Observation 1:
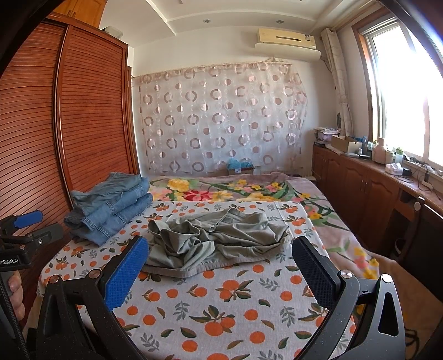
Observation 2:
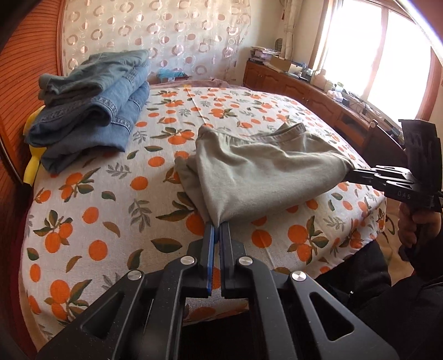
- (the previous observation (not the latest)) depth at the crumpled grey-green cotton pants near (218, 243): 355 millimeters
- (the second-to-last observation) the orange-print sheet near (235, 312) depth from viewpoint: 213 millimeters
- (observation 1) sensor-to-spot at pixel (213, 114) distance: 2013 millimeters
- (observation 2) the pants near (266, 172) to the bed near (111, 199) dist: 163 millimeters
